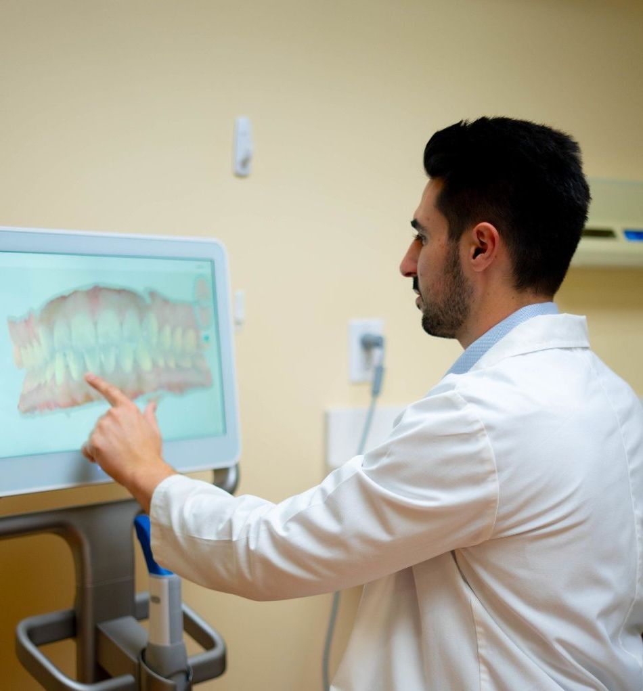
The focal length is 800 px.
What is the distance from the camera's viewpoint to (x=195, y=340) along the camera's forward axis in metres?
1.28

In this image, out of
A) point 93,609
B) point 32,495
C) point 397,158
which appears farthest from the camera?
point 397,158

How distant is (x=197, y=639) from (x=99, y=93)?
1.00 m

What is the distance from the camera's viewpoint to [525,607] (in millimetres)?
949

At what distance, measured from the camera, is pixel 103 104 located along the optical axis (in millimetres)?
1514

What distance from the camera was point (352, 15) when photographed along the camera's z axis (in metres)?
1.74

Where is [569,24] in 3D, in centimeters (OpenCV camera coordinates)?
(61, -79, 197)

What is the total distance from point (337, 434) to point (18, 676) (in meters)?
0.78

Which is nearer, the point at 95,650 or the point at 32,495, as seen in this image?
the point at 95,650

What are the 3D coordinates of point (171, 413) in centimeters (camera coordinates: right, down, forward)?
(-23, 11, 125)

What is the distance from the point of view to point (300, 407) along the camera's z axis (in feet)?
5.72

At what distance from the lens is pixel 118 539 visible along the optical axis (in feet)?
3.90

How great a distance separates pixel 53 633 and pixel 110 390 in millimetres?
374

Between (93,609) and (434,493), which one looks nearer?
(434,493)

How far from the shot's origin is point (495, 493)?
917 millimetres

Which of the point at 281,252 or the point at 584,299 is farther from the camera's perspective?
the point at 584,299

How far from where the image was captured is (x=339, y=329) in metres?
1.78

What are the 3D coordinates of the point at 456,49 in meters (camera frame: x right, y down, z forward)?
(0.31, -0.69, 1.86)

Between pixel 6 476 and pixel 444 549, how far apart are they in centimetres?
59

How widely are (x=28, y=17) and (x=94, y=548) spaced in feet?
3.12

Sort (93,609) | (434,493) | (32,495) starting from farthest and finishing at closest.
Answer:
(32,495) > (93,609) > (434,493)

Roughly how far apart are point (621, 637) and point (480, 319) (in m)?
0.46

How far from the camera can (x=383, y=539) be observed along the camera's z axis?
946mm
